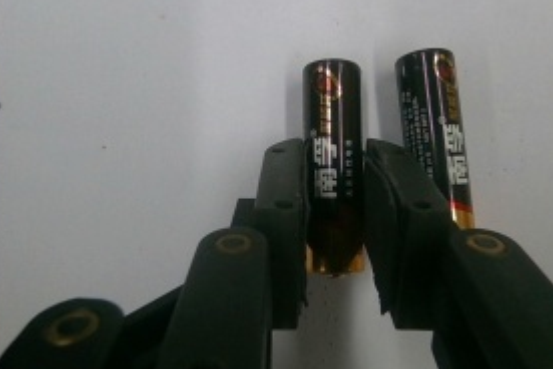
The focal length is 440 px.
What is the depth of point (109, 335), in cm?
5.6
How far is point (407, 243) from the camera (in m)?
0.072
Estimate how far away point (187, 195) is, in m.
0.111
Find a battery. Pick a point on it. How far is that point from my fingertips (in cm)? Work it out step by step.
Where the fingertips would meet: at (334, 191), depth ≈ 11.2 cm
Battery: at (331, 75), depth ≈ 9.0 cm
Ahead = object depth − fingertip depth = 9.0 − 11.2 = -2.2 cm
Right of the fingertips ≈ -0.2 cm
Down from the fingertips ≈ -2.5 cm
Total distance = √(ahead² + right² + down²) = √((-2.2)² + (-0.2)² + (-2.5)²) = 3.3 cm
